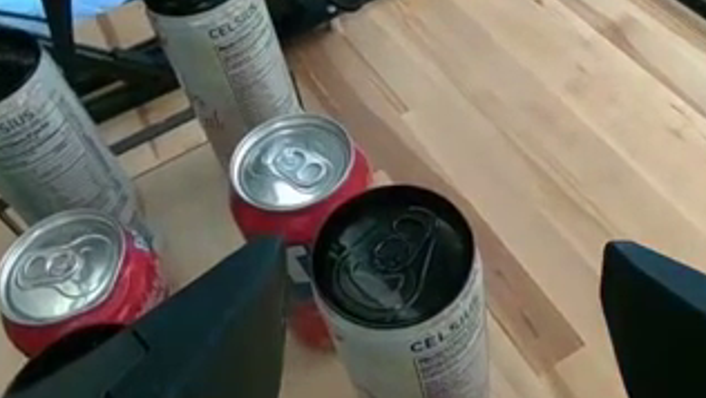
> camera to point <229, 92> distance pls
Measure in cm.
37.6
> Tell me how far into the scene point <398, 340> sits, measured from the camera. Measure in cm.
23.0
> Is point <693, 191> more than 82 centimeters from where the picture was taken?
No
